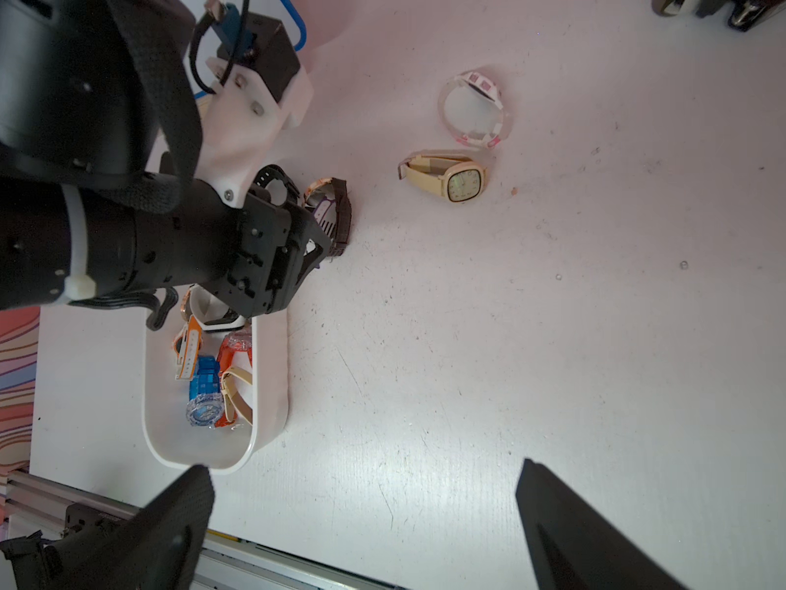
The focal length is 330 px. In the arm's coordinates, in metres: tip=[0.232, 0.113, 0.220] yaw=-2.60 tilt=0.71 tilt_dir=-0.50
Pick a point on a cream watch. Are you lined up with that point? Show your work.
Cream watch: at (455, 179)
Spot straight below the gripper: (470, 389)
Error right in the picture ≈ -0.005 m
Error up in the picture ≈ 0.170 m
Picture right, in the arm's axes = (cos(yaw), sin(yaw)) = (cos(-2.60), sin(-2.60)) = (-0.857, -0.516)
Picture up, in the arm's axes = (-sin(yaw), cos(yaw)) = (0.516, -0.857)
Move = error right × picture right + error up × picture up = -0.005 × (-0.857, -0.516) + 0.170 × (0.516, -0.857) = (0.092, -0.143) m
Goal = tip + move = (0.232, 0.113) + (0.092, -0.143) = (0.324, -0.030) m
Distance to move = √(0.092² + (-0.143)²) = 0.170 m
Lined up (within 0.02 m)? 0.170 ≥ 0.02, so no
